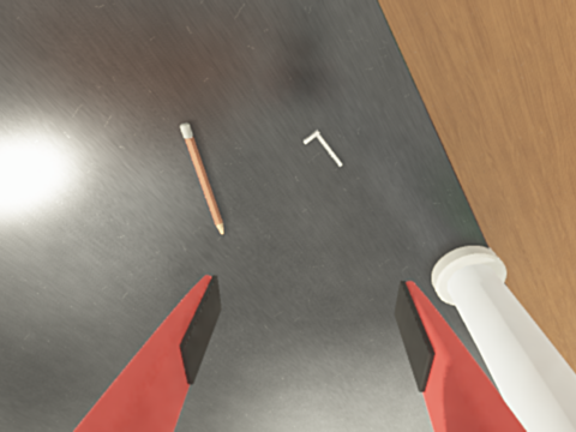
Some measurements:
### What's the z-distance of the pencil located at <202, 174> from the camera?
Roughly 359 mm.

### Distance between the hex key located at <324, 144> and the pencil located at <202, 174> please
It's about 139 mm.

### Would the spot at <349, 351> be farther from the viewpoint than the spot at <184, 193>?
yes

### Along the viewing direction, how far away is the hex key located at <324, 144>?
Around 339 mm.

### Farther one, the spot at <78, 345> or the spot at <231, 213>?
The spot at <78, 345> is further away.

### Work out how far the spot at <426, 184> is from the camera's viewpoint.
Maybe 361 mm.

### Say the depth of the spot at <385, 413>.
I'd estimate 597 mm.

